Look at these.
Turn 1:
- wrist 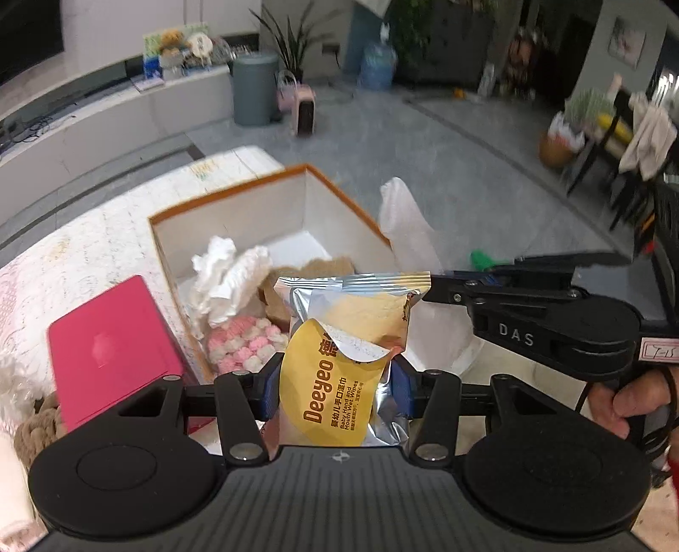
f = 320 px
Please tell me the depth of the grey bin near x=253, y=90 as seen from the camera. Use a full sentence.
The camera sees the grey bin near x=253, y=90 at a depth of 4.2 ft.
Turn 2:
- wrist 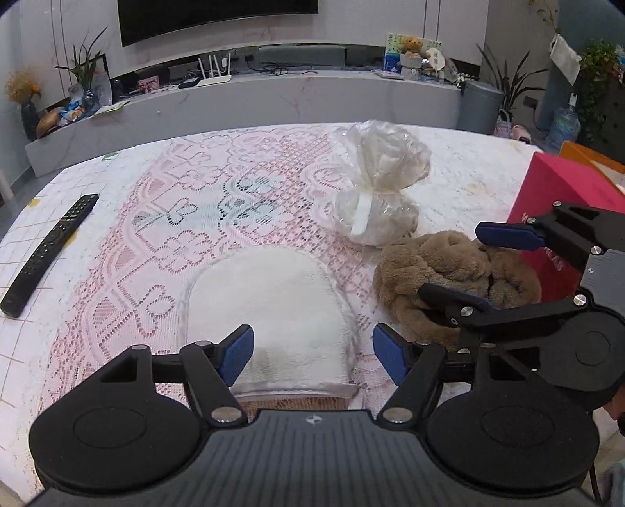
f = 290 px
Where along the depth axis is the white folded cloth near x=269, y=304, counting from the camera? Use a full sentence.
In this image, the depth of the white folded cloth near x=269, y=304 is roughly 0.7 ft.
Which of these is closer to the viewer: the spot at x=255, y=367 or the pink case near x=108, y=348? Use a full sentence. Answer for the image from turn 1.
The nearer to the camera, of the spot at x=255, y=367 and the pink case near x=108, y=348, is the pink case near x=108, y=348.
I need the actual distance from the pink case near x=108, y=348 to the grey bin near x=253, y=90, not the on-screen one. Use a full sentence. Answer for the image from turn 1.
Going straight from the pink case near x=108, y=348 to the grey bin near x=253, y=90 covers 5.0 ft.
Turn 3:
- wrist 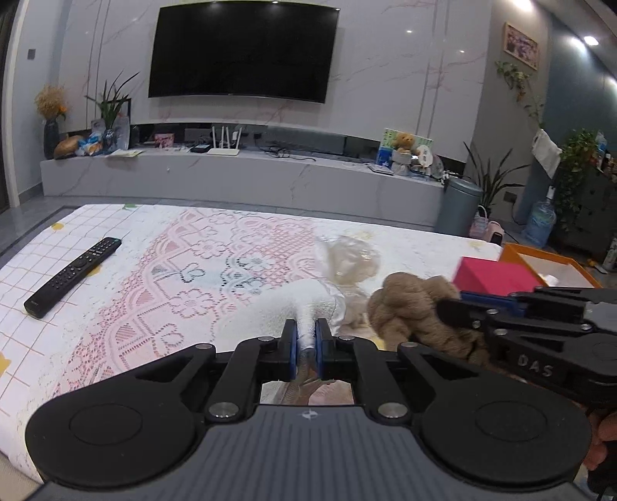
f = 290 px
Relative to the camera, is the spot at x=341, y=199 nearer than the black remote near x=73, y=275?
no
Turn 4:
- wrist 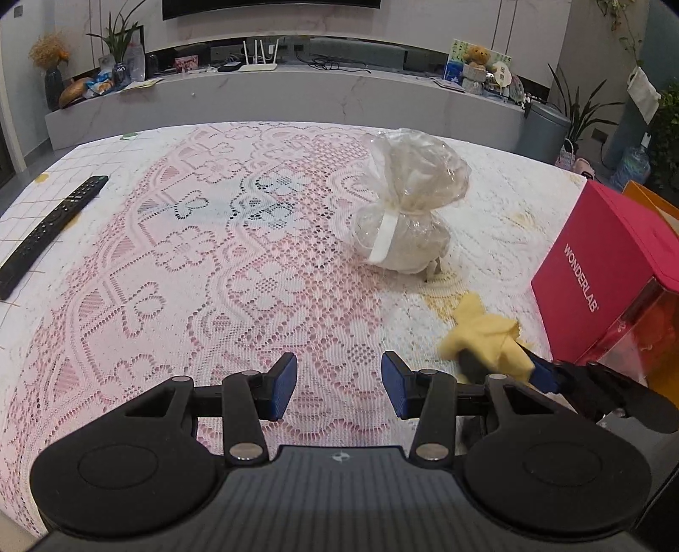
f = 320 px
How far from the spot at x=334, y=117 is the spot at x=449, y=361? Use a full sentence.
The distance separating the spot at x=449, y=361 and the spot at x=334, y=117 is roughly 5.0 ft.
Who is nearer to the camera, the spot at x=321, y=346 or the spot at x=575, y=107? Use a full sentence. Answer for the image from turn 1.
Comparing how far the spot at x=321, y=346 and the spot at x=575, y=107 are from the camera, the nearer is the spot at x=321, y=346.
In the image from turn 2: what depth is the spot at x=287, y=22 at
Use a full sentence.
The distance from the camera to the spot at x=287, y=22 is 4.0 ft.
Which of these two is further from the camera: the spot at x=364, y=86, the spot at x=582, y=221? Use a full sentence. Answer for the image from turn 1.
Of the spot at x=364, y=86 and the spot at x=582, y=221, the more distant from the viewpoint is the spot at x=364, y=86.
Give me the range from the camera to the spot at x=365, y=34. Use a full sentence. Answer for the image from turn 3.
From where the picture was taken, the spot at x=365, y=34 is about 4.6 ft away.
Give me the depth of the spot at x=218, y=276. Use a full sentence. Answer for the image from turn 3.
The spot at x=218, y=276 appears at a camera distance of 1.3 ft.
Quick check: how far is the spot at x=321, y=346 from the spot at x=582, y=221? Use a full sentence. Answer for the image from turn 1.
The distance from the spot at x=321, y=346 to the spot at x=582, y=221 is 6.3 ft.
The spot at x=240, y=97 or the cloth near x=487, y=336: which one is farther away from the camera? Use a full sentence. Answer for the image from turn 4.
Of the spot at x=240, y=97 and the cloth near x=487, y=336, the camera is farther from the spot at x=240, y=97.
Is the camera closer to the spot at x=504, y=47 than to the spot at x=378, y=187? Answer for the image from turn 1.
no
